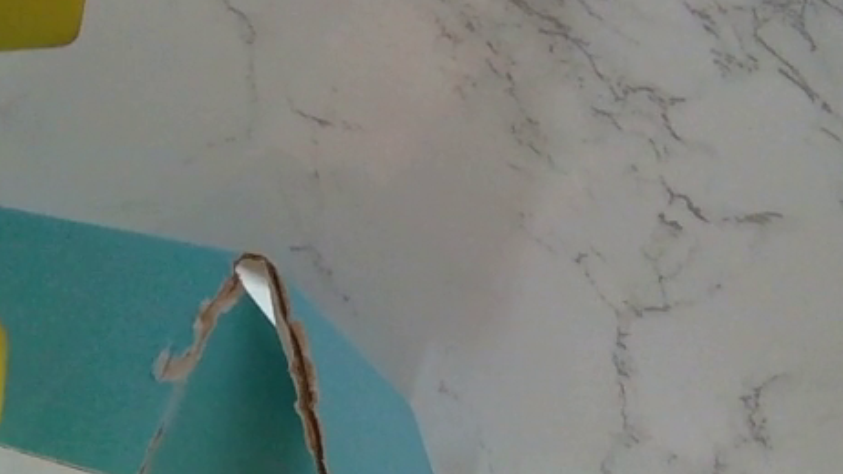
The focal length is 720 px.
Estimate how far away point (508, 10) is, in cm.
20.6
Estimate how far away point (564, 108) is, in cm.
20.0
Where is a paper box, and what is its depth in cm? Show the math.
Position in the image: (172, 370)
Edge pixels: (46, 458), (226, 252)
Span in pixels = sqrt((226 - 46)^2 + (458 - 252)^2) = 274 px
Physical span ≈ 2.9 cm
Depth = focal length * physical span / span in pixels = 720 * 2.9 / 274 = 7.6 cm
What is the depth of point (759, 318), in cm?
18.3
